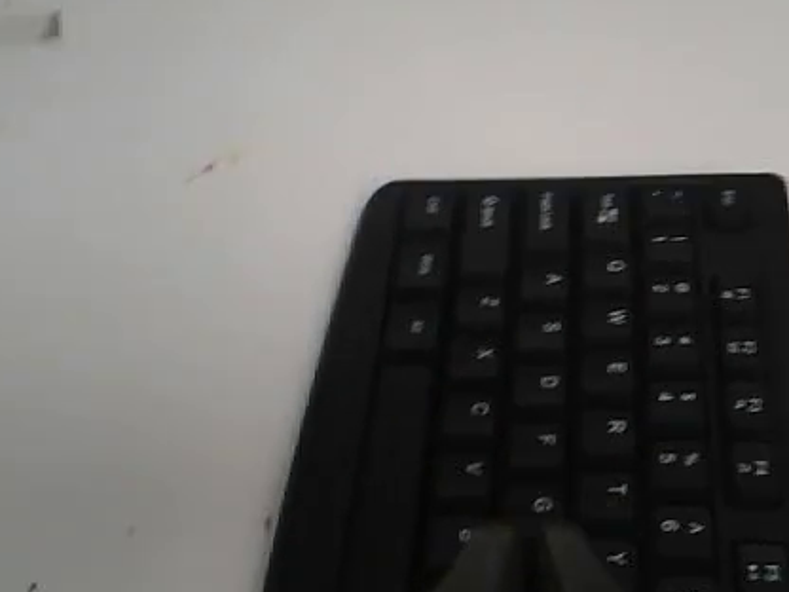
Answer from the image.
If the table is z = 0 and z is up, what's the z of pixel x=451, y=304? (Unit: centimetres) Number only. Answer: 1.6
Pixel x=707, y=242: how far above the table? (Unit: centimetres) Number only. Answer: 1.8
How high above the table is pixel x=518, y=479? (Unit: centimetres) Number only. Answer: 1.9
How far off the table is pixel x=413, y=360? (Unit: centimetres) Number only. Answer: 1.6
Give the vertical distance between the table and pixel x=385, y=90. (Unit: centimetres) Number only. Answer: 0.0
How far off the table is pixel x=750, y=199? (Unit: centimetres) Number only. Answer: 1.7
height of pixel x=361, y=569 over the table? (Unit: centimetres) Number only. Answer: 1.9
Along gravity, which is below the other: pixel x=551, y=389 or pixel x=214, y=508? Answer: pixel x=214, y=508
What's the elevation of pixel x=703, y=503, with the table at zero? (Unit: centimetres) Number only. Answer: 2.0
